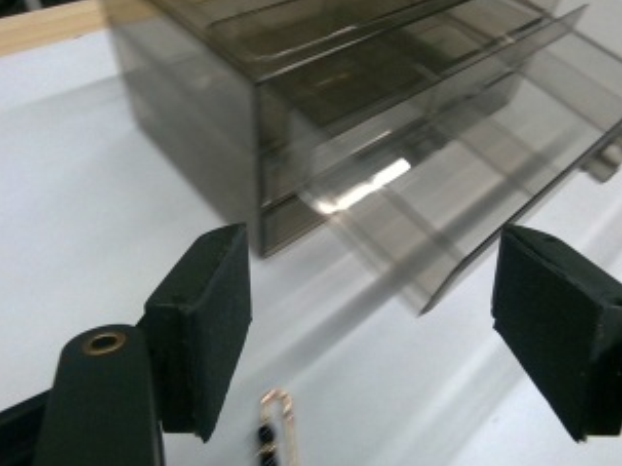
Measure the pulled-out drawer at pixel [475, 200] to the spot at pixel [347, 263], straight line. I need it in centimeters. 9.3cm
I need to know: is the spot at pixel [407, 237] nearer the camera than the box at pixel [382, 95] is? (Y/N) Y
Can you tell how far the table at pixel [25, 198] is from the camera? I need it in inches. 9.8in
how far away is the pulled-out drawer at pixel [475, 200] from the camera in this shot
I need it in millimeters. 267mm
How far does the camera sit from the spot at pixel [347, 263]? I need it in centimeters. 23.8cm
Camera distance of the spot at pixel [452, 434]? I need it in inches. 7.4in
